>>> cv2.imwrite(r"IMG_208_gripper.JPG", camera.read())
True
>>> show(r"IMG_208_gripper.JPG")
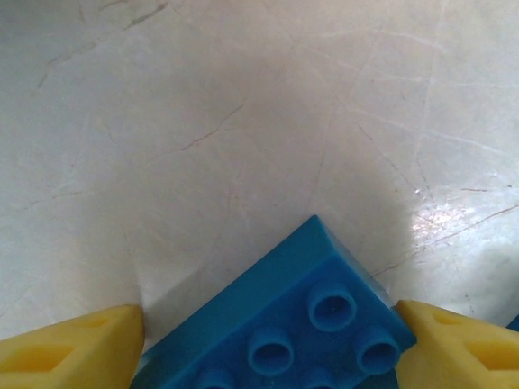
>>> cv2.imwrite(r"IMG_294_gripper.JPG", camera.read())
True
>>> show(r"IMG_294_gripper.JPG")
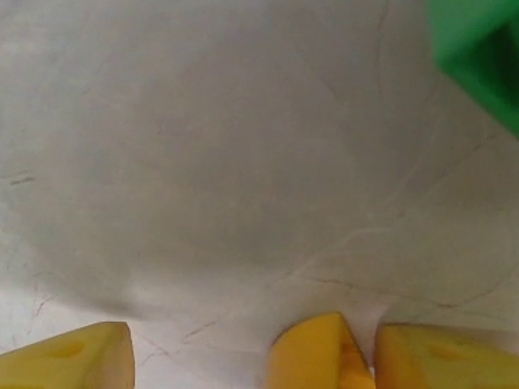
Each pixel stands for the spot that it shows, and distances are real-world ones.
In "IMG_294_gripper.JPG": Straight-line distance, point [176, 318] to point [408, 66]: 6 cm.
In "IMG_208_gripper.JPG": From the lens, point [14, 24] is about 7 cm away.
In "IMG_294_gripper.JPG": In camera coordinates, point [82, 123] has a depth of 7 cm.
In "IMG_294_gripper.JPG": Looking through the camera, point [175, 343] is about 10 cm away.
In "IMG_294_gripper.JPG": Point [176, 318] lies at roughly 10 cm from the camera.
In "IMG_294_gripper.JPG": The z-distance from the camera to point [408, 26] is 6 cm.
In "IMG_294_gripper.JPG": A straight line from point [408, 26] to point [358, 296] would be 5 cm long.
